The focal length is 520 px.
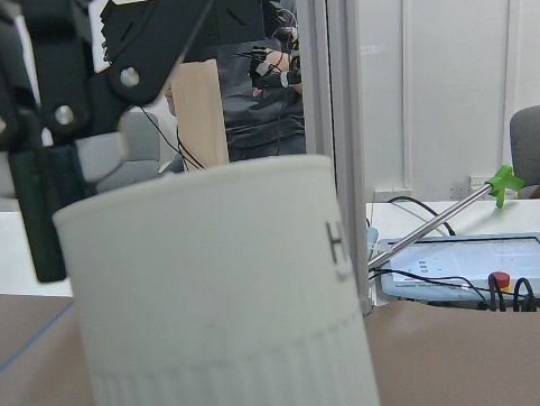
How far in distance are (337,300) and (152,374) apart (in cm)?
4.2

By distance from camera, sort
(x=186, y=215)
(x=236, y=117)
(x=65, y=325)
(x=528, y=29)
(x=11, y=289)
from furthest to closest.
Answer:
1. (x=528, y=29)
2. (x=236, y=117)
3. (x=11, y=289)
4. (x=65, y=325)
5. (x=186, y=215)

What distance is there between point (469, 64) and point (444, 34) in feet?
0.569

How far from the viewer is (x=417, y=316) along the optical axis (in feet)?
2.081

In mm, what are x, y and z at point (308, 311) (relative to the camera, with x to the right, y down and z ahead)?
(8, 22, 106)

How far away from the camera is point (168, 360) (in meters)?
0.102

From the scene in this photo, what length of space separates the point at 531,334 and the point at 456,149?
6.527ft

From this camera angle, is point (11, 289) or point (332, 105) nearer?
point (332, 105)

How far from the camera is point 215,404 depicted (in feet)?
0.332

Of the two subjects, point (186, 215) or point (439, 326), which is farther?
point (439, 326)

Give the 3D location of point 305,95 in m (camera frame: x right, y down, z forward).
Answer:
(0.038, -0.116, 0.568)

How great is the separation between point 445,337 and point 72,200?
1.759 ft

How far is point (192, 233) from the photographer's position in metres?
0.100

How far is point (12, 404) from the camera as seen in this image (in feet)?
1.774

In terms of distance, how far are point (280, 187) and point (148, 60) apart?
2.39 inches

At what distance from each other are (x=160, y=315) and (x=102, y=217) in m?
0.023

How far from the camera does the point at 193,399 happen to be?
102mm

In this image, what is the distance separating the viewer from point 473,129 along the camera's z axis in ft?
7.899

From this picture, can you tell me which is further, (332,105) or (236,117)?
(236,117)

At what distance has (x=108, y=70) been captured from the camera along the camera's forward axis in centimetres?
14.1

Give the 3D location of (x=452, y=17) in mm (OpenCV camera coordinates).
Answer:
(769, -786, 2261)

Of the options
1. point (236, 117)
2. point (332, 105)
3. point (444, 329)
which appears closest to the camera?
point (332, 105)

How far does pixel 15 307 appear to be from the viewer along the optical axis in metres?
0.753
